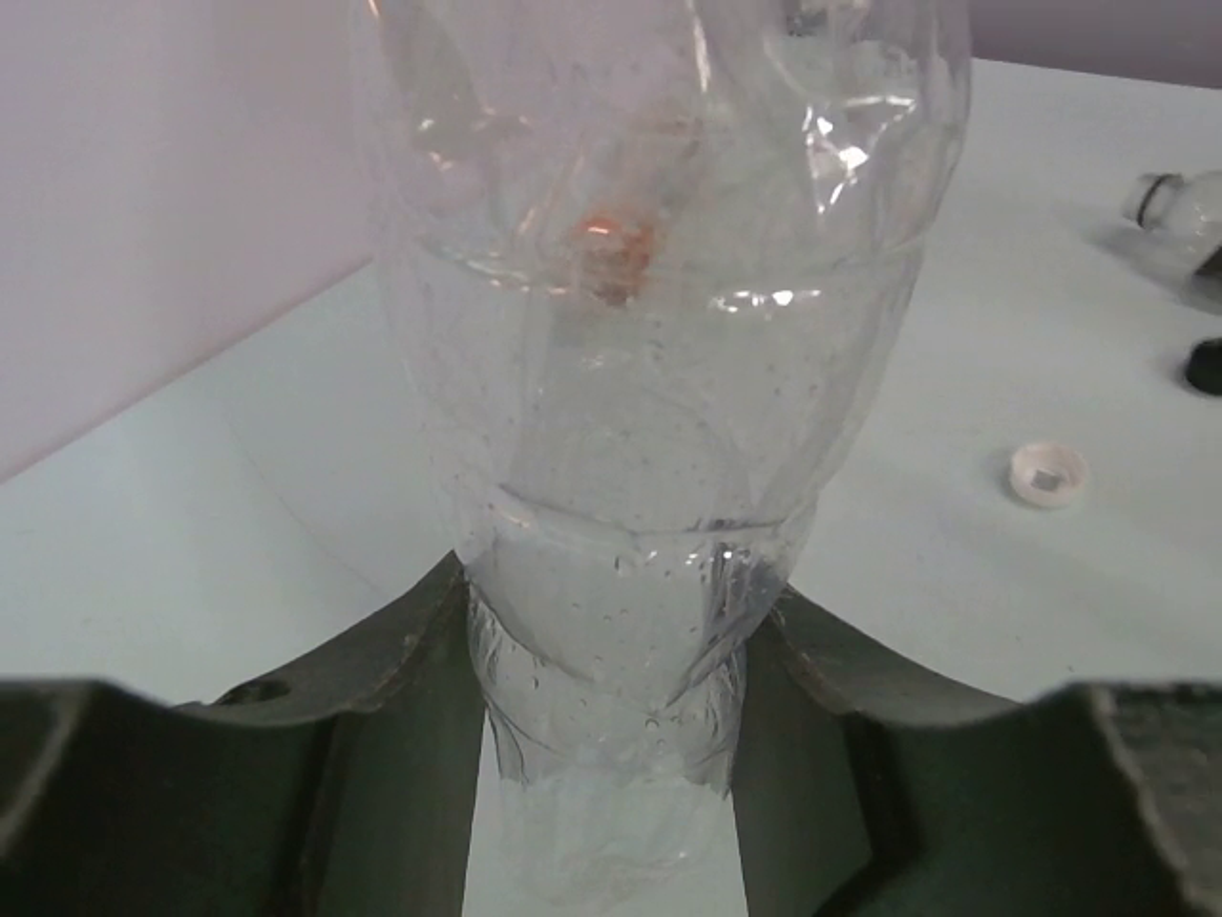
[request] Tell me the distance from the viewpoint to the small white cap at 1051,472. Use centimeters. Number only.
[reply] 34.4
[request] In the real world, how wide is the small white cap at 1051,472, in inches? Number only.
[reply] 1.3
